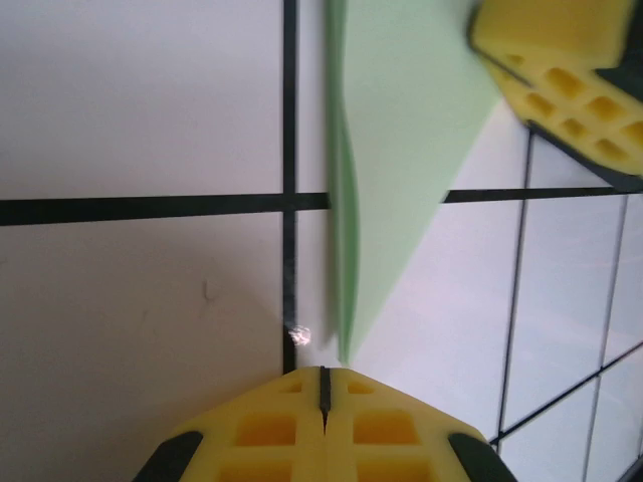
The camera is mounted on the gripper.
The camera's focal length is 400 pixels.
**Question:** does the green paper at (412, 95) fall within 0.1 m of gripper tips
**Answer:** Yep

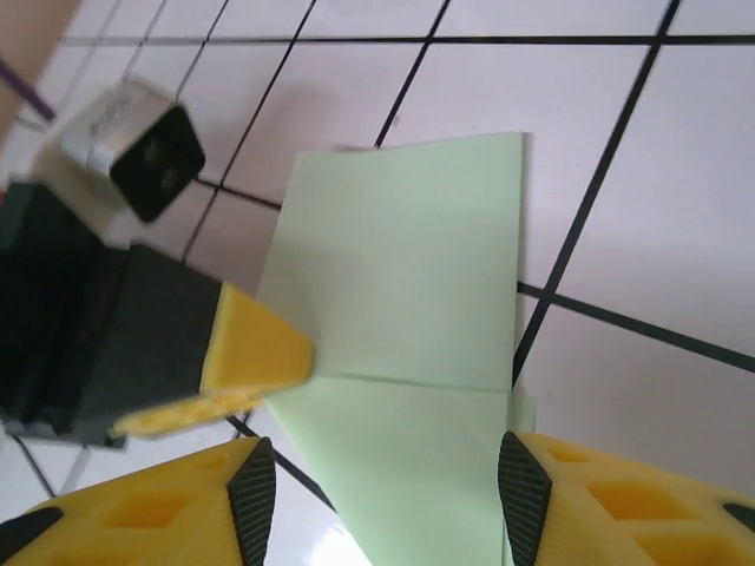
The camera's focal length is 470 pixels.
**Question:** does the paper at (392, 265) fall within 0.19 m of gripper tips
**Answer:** Yep

